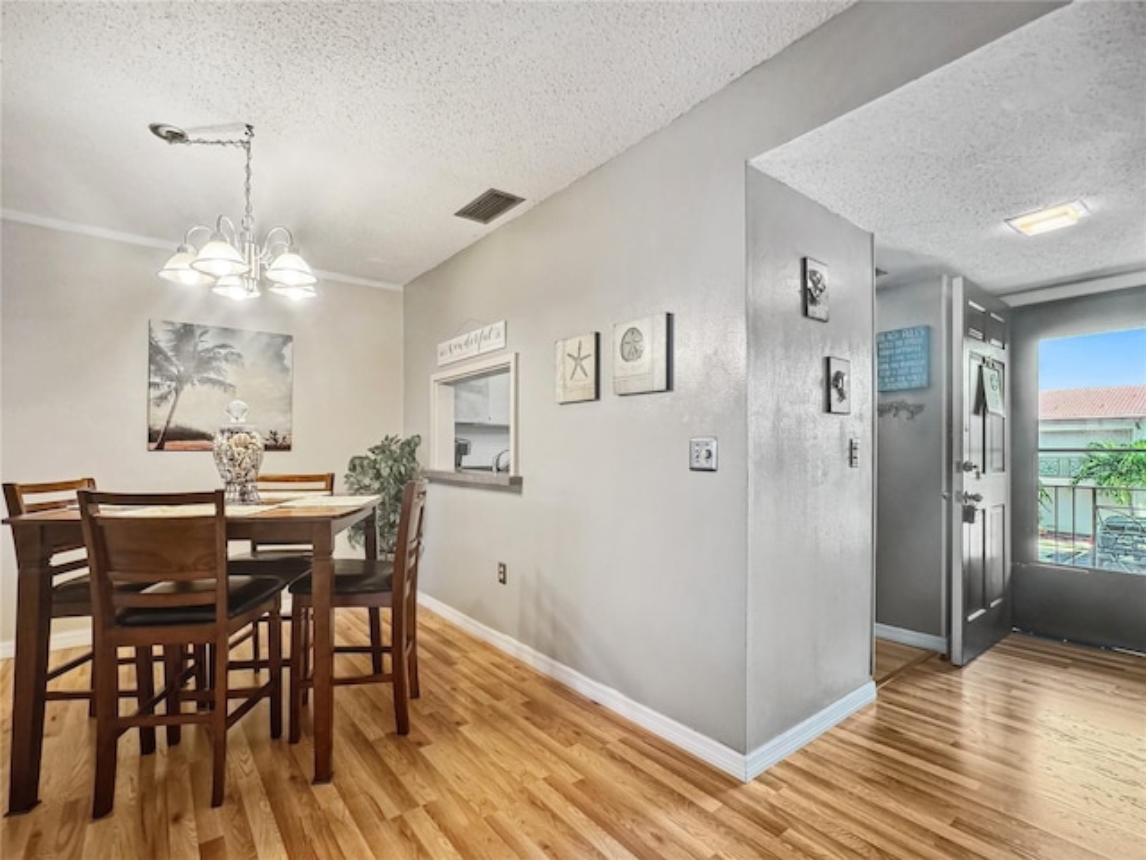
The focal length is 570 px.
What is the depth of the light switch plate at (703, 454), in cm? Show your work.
Opposite edges: (703, 437), (703, 472)
Real size ≈ 13.2 cm
Size in pixels = 472 − 437 = 35 px
Distance = focal length × real size / size in pixels = 570 × 13.2 / 35 = 215.0 cm
